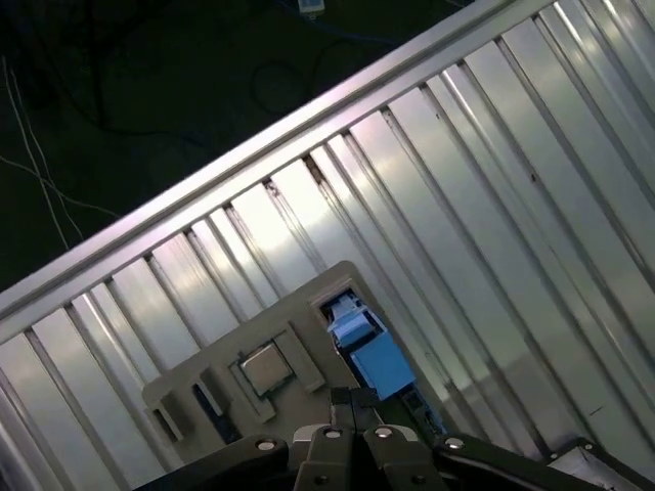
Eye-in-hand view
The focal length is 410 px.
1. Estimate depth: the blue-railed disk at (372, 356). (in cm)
18.8
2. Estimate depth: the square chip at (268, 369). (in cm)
32.8
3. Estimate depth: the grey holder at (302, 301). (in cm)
33.9
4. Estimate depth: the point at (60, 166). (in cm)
117.1
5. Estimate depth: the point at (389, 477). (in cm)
9.0
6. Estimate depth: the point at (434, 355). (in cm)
35.0
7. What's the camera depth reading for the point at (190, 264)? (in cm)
34.7
